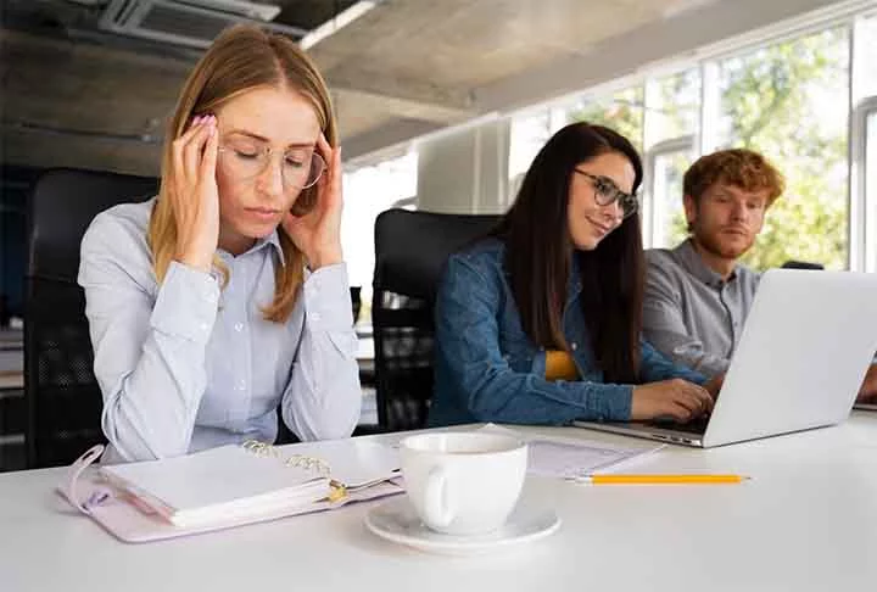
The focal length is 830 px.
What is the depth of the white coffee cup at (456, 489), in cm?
60.1
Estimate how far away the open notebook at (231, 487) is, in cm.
73.3
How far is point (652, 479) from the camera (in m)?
0.872
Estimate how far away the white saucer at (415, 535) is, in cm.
63.5
